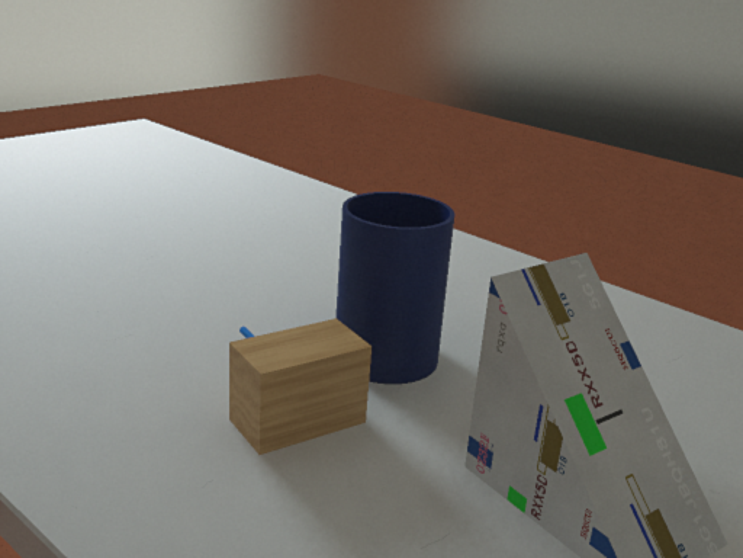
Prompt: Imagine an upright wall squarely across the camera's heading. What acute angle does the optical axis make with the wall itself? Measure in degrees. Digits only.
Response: 66

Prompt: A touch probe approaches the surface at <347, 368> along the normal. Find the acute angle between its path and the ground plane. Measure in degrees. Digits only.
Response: 0

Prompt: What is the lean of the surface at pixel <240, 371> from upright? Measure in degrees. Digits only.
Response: 0

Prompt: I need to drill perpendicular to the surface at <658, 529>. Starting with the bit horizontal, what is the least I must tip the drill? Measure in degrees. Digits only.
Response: 46

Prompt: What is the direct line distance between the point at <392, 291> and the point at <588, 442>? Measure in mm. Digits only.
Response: 162

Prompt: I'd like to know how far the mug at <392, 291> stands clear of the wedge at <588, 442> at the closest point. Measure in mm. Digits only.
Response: 87

